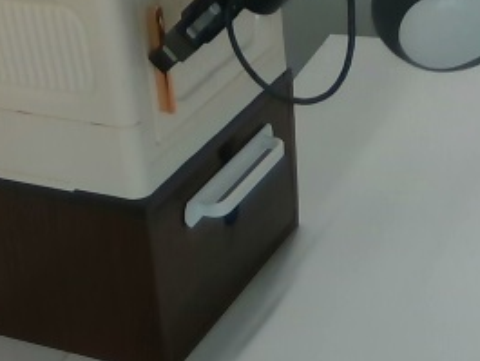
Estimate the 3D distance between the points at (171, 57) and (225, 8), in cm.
9.5
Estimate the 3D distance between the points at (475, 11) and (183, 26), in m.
0.260
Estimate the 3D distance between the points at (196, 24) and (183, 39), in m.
0.017
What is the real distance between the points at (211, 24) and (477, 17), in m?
0.256
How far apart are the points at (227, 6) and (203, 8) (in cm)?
2.1
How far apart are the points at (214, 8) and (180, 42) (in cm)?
4.2
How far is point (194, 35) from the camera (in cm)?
92.2
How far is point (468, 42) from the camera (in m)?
0.794
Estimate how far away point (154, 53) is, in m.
1.011
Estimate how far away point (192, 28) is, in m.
0.921
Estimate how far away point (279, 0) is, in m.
0.915
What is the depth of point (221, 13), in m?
0.923
